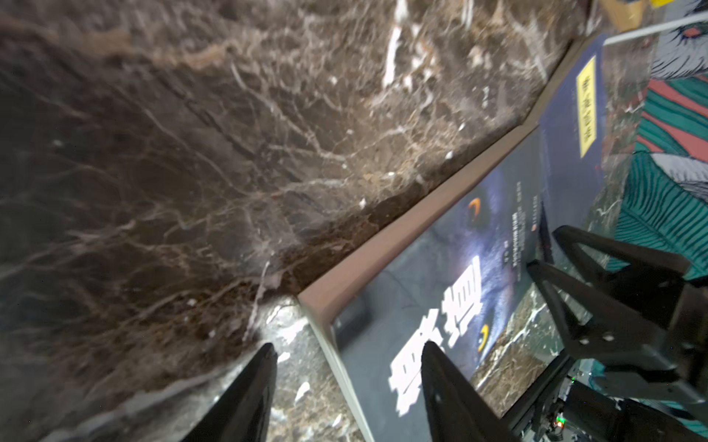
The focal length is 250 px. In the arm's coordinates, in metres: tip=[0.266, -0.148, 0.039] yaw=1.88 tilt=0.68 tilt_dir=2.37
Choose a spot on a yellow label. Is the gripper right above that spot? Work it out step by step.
Yellow label: at (586, 77)
Going straight down, the gripper lands at: (341, 353)
Gap right in the image ≈ 0.282 m
Gap up in the image ≈ 0.144 m
Image right, in the arm's axes = (cos(yaw), sin(yaw)) = (cos(1.88), sin(1.88)) = (-0.304, 0.953)
Image up, in the arm's axes = (-sin(yaw), cos(yaw)) = (-0.953, -0.304)
Move = gap right × image right + gap up × image up = 0.282 × (-0.304, 0.953) + 0.144 × (-0.953, -0.304) = (-0.223, 0.225) m
New position = tip + move = (0.266, -0.148) + (-0.223, 0.225) = (0.043, 0.077) m
Distance to move = √((-0.223)² + 0.225²) = 0.317 m
Lined up (within 0.02 m)? 0.317 ≥ 0.02, so no
